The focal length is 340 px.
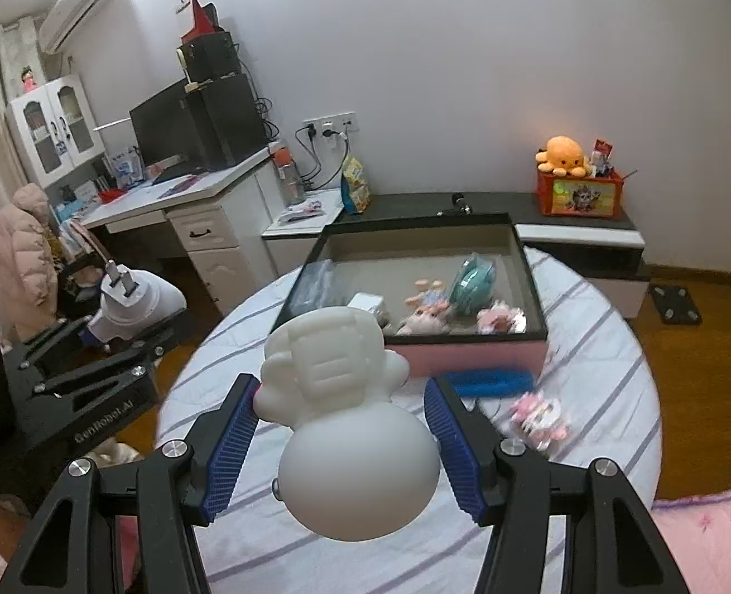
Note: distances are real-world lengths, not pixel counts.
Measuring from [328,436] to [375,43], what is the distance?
138.6 centimetres

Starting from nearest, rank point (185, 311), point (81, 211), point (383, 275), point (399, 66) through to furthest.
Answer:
1. point (185, 311)
2. point (383, 275)
3. point (399, 66)
4. point (81, 211)

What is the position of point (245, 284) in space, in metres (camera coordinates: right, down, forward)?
(-0.485, -0.052, 1.336)

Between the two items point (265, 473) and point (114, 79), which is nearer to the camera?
point (265, 473)

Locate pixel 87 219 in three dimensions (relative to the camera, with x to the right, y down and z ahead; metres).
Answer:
(-1.603, -0.454, 1.482)

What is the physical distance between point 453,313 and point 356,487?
0.33 m

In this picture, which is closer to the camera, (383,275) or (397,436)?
(397,436)

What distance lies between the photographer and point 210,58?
977mm

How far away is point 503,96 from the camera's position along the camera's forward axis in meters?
1.06

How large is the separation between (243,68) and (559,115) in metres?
1.30

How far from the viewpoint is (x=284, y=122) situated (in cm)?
136.8

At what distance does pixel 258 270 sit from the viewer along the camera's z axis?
1334mm

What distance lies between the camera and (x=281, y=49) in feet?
3.72

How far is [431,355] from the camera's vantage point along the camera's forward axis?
315 millimetres

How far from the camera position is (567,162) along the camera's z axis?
0.96 m

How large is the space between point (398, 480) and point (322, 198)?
1.47 meters

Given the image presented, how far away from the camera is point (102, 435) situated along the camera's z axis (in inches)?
4.11

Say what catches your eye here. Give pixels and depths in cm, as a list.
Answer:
- pink toy (537, 415): 25.0 cm
- blue comb (487, 380): 30.3 cm
- white figurine (347, 415): 9.3 cm
